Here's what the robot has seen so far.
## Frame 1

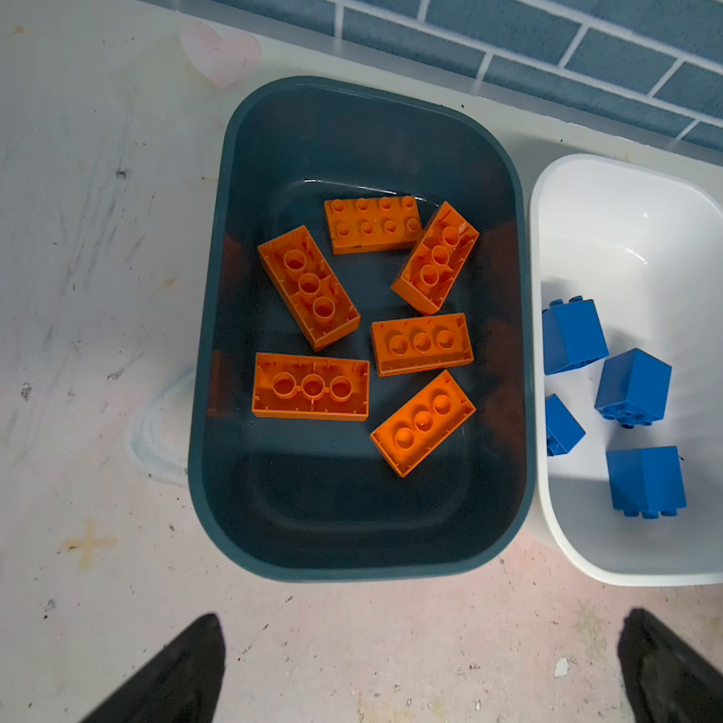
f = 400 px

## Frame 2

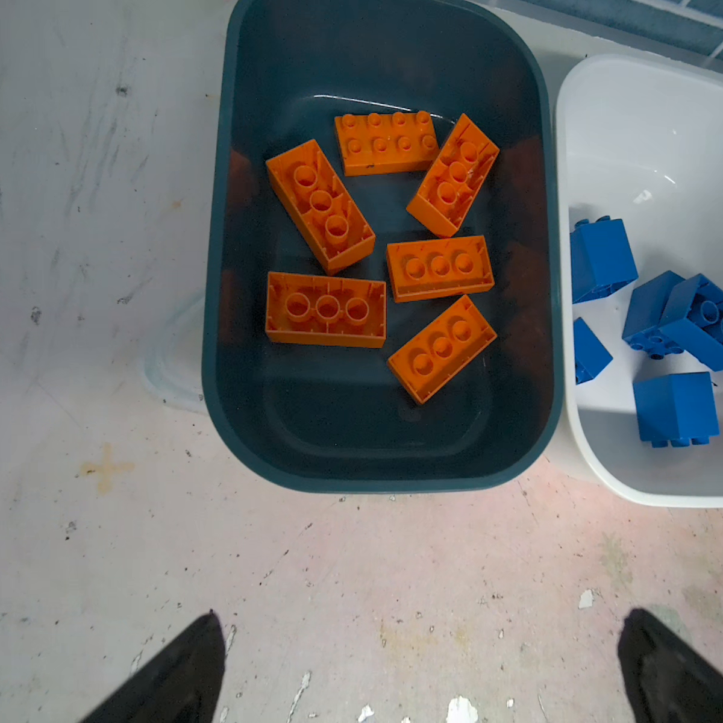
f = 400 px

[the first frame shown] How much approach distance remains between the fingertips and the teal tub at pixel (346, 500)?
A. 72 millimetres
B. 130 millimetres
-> B
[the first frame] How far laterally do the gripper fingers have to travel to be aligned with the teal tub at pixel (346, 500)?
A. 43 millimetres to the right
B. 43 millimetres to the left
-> B
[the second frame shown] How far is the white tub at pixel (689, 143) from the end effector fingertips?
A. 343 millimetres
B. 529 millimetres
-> A
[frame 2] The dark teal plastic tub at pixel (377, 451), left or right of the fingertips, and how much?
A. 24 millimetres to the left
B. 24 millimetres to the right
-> A
